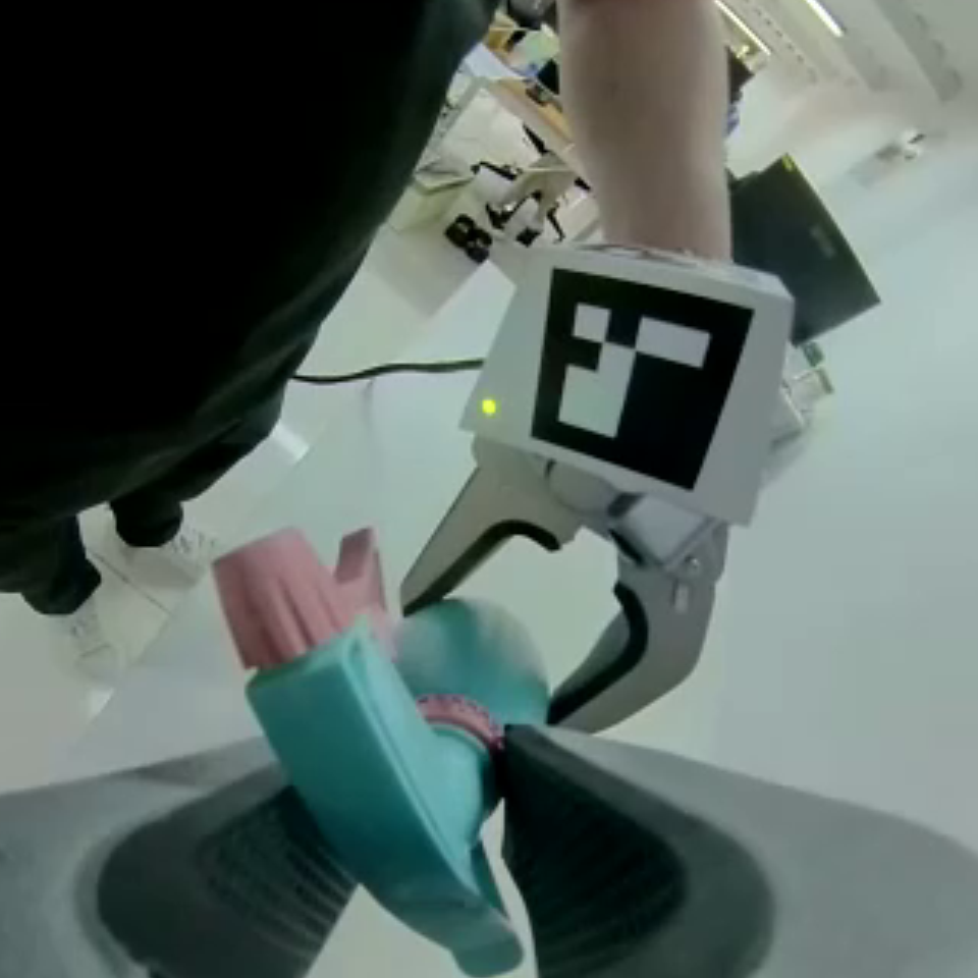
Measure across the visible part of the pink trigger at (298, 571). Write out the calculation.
Real size ≈ 1.7 cm
Edge pixels: (285, 529), (320, 643)
Size in the image = √((320 − 285)² + (643 − 529)²) = 119 px
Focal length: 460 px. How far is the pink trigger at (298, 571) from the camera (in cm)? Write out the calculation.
Distance = focal length × real size / size in the image = 460 × 1.7 / 119 = 6.6 cm
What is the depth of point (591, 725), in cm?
18.7
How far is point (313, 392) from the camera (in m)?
1.29
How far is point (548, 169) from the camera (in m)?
1.76
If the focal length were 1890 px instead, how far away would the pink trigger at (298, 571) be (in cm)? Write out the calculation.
Distance = focal length × real size / size in the image = 1890 × 1.7 / 119 = 27.0 cm
